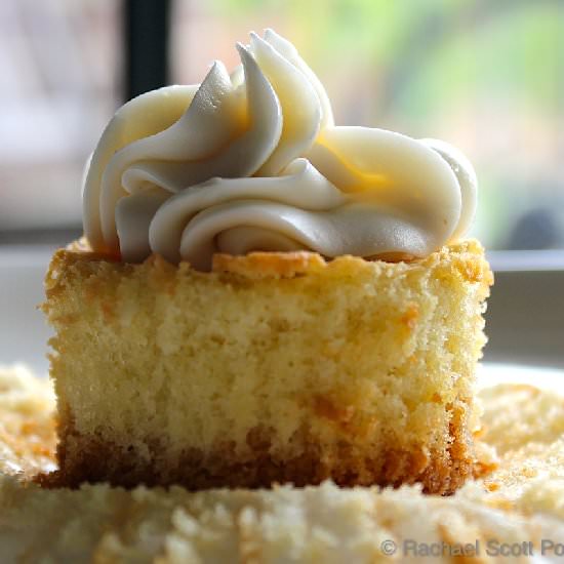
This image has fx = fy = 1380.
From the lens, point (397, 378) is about 15.7 centimeters away.
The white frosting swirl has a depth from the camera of 16.5 centimeters.
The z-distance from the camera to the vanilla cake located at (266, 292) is 15.2 centimeters.
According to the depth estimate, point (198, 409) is 15.7 centimeters from the camera.
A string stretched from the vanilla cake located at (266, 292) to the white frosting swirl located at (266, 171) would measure 1.9 centimeters.
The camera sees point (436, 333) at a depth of 16.0 centimeters.
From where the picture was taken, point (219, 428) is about 15.6 centimeters away.
